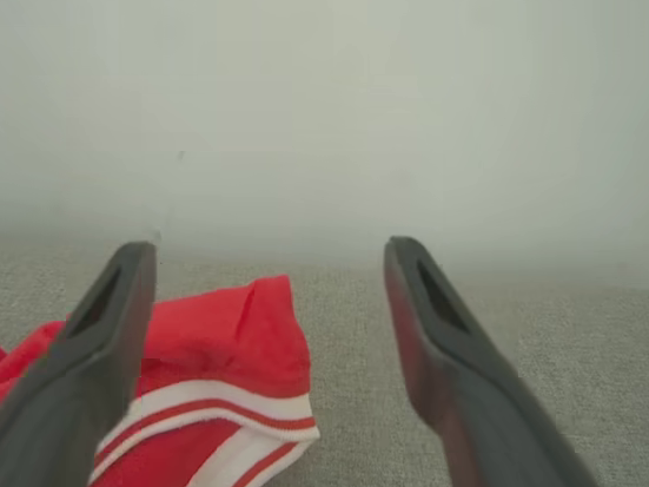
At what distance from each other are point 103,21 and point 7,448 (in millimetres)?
375

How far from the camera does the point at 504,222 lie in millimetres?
497

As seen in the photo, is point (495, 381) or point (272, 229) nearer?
point (495, 381)

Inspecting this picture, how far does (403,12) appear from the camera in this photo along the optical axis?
1.262 feet

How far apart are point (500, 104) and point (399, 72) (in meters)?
0.081

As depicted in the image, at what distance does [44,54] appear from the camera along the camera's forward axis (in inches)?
15.27

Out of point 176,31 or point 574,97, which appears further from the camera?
point 574,97

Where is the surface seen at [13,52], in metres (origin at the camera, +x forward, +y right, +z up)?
(0.385, -0.220, 0.134)

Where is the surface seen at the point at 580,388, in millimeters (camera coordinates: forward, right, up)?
(317, 133, -75)

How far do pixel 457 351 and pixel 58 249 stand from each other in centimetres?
29.7

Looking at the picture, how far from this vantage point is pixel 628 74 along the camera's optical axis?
41.9cm

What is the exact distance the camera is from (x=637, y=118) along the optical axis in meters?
0.441

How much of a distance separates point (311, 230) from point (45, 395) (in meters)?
0.423

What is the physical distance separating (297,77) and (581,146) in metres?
0.227

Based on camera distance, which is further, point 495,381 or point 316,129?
point 316,129

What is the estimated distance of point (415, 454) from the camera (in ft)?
0.849

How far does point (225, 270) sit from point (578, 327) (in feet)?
0.709

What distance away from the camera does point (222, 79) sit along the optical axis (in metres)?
0.408

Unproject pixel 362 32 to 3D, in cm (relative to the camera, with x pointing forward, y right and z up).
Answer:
(39.2, 2.6, 14.6)

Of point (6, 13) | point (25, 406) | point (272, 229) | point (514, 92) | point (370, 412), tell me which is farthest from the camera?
point (272, 229)

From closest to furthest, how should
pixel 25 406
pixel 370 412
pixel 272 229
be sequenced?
pixel 25 406 → pixel 370 412 → pixel 272 229

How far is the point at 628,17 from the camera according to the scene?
39.4 centimetres

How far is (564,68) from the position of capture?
415 mm
